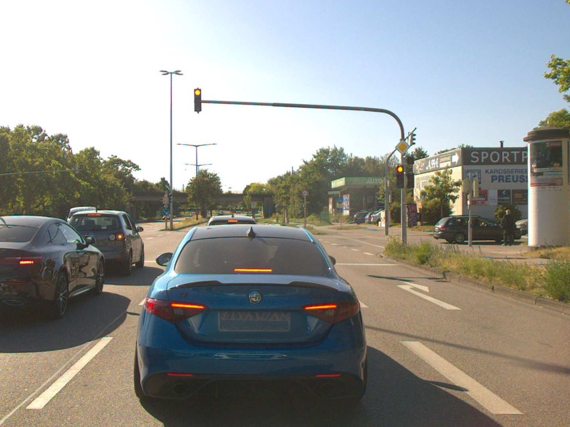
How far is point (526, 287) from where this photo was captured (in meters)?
13.1

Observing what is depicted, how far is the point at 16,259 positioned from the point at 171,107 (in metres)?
54.0

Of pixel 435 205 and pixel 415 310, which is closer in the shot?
pixel 415 310

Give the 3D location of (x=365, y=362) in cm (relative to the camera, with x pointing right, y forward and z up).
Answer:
(57, 463, -101)

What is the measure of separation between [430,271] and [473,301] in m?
6.57

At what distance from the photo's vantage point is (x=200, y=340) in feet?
14.8

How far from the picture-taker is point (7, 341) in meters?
7.77

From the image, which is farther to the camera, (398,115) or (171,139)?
(171,139)

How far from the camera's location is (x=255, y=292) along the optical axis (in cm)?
455

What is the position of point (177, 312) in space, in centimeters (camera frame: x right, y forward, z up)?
(-78, 465, -68)

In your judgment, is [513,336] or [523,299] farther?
[523,299]

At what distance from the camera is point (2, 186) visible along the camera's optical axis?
2674 inches

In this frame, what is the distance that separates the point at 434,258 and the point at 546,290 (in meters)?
7.17

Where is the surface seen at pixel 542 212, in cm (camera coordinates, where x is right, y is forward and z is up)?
(900, 2310, 3)

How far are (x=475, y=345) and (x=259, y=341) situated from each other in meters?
4.26

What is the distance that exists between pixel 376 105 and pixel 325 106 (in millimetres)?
1977

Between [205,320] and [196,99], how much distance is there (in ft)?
66.8

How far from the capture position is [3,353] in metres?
6.96

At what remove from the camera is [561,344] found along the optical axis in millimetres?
8274

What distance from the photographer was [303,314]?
4.66 m

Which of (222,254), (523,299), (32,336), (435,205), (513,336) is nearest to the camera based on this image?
(222,254)

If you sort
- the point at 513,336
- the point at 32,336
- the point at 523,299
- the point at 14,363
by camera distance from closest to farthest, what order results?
the point at 14,363
the point at 32,336
the point at 513,336
the point at 523,299

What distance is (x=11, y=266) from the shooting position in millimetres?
8357
